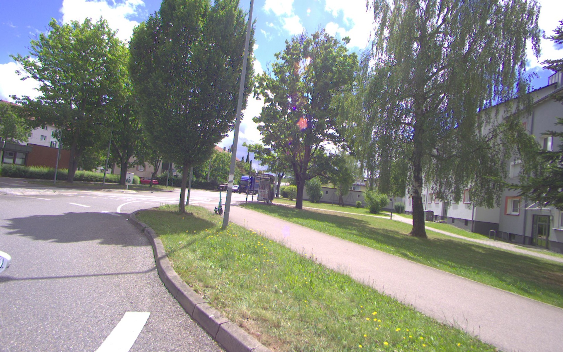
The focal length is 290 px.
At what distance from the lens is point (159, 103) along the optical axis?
1024 cm

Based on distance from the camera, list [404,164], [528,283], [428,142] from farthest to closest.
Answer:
[404,164] → [428,142] → [528,283]

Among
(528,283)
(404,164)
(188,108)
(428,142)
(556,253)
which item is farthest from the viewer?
(556,253)

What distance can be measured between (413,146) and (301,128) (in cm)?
1106

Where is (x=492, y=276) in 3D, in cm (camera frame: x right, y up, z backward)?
(491, -209, -677)

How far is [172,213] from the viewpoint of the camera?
1140 centimetres

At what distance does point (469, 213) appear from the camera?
26.0 m

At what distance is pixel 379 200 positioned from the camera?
3618 centimetres

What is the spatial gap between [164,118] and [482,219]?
25.9m

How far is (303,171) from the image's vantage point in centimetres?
2673

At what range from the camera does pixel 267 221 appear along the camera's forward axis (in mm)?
13038

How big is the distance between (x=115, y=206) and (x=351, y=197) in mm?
48503

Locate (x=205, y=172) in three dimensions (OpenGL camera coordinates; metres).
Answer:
(-19.02, 2.58, -71.67)

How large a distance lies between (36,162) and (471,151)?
149 feet

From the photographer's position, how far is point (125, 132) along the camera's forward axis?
32544 mm

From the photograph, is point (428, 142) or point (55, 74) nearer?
point (428, 142)

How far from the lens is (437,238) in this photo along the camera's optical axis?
16570 millimetres

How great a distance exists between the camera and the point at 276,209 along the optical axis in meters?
20.9

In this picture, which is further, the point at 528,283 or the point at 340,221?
the point at 340,221

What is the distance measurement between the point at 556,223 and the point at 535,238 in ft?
7.86

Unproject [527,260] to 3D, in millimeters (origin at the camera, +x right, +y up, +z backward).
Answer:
(10090, -3042, -11956)

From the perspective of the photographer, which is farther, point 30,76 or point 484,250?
point 30,76

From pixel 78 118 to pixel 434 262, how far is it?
30.5 meters
